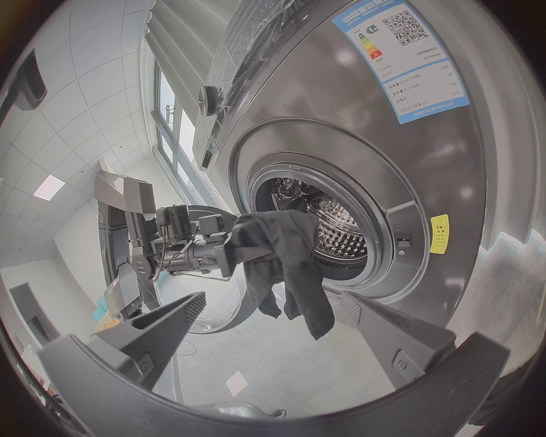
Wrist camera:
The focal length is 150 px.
Point <298, 352> farther than point <318, 172> by?
=> ~272mm.
Compute the depth of point <279, 127> in camera coordinates.
=> ~178mm.
Which has the larger depth value, point <299, 154> or point <357, 288>?
=> Point <357, 288>.
Which object lies further away from the lens, point <241, 101> or point <171, 160>?
=> Point <171, 160>.
